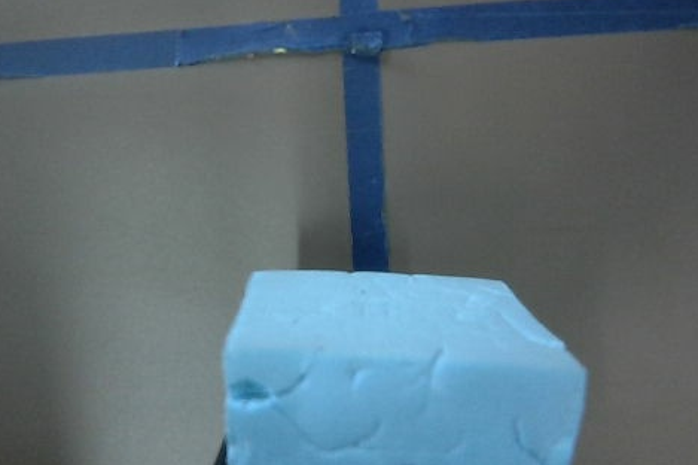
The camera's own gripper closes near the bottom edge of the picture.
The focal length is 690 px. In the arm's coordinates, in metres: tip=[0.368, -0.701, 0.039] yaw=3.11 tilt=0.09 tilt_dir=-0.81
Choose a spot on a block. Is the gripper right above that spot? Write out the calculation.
Block: at (404, 409)
Spot straight below the gripper: (376, 405)
Gap right in the picture: about 0.005 m
Gap up in the picture: about 0.028 m
Picture right, in the arm's axes = (cos(yaw), sin(yaw)) = (cos(3.11), sin(3.11)) = (-1.000, 0.032)
Picture up, in the arm's axes = (-sin(yaw), cos(yaw)) = (-0.032, -1.000)
Move = gap right * picture right + gap up * picture up = 0.005 * (-1.000, 0.032) + 0.028 * (-0.032, -1.000) = (-0.006, -0.028) m
New position = tip + move = (0.368, -0.701) + (-0.006, -0.028) = (0.362, -0.729) m
Length of the move = sqrt((-0.006)^2 + (-0.028)^2) = 0.029 m
Lined up (within 0.02 m)? 0.029 >= 0.02, so no
